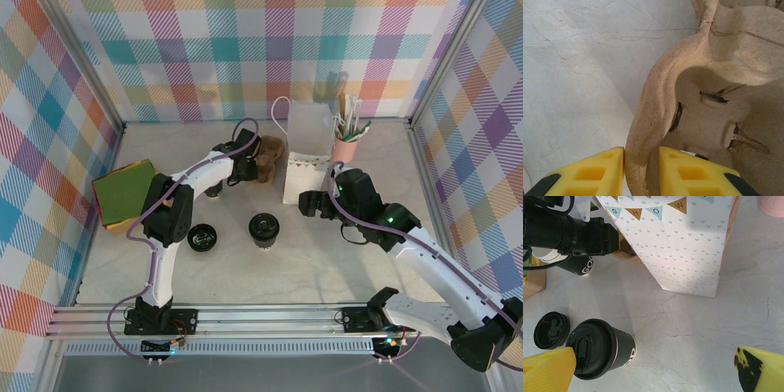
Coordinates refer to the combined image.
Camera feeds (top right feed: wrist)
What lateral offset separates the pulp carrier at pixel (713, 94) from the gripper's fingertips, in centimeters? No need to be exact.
The off-center distance of the pulp carrier at pixel (713, 94) from the gripper centerline is 5 centimeters to the right.
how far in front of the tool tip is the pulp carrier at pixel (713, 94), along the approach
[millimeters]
The fingertips would draw even with the pulp carrier at pixel (713, 94) after a forward move of 47 millimeters.
